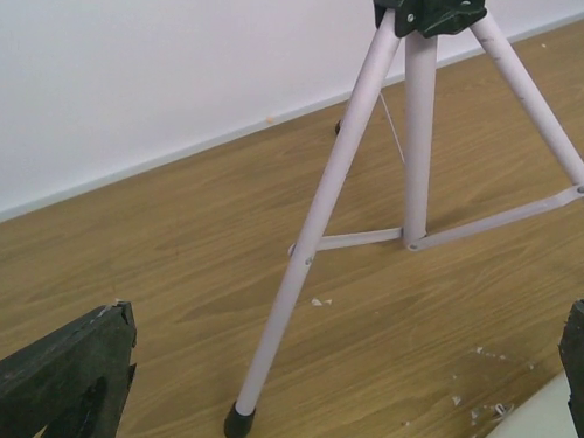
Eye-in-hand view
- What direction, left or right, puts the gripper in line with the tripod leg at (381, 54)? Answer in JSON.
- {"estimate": "right"}
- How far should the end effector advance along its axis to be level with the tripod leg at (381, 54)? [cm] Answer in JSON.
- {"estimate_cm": 17.0}
